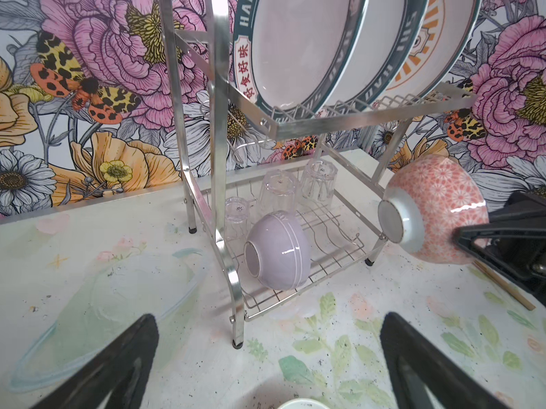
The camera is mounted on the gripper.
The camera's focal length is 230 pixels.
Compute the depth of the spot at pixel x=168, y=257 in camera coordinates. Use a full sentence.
The spot at pixel x=168, y=257 is at a depth of 43.5 centimeters.

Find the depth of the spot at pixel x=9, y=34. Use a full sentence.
From where the picture was taken, the spot at pixel x=9, y=34 is about 32.4 centimeters away.

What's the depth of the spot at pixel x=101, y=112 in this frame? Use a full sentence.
The distance between the lens and the spot at pixel x=101, y=112 is 43.8 centimeters.

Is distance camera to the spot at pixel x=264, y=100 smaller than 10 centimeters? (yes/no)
No

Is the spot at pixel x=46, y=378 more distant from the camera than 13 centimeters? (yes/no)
Yes

